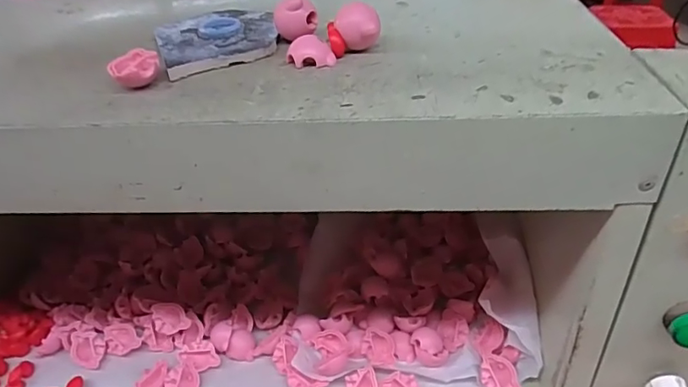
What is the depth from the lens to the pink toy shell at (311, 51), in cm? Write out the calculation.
Opposite edges: (286, 61), (336, 58)
Actual size parallel to the image plane ≈ 3.1 cm
Size in pixels = √((336 − 286)² + (61 − 58)²) = 50 px
Focal length ≈ 510 px
Distance = focal length × actual size / size in pixels = 510 × 3.1 / 50 = 31.6 cm
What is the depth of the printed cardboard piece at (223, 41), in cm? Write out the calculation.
Opposite edges: (159, 54), (274, 25)
Actual size parallel to the image plane ≈ 8.2 cm
Size in pixels = √((274 − 159)² + (54 − 25)²) = 119 px
Distance = focal length × actual size / size in pixels = 510 × 8.2 / 119 = 35.1 cm
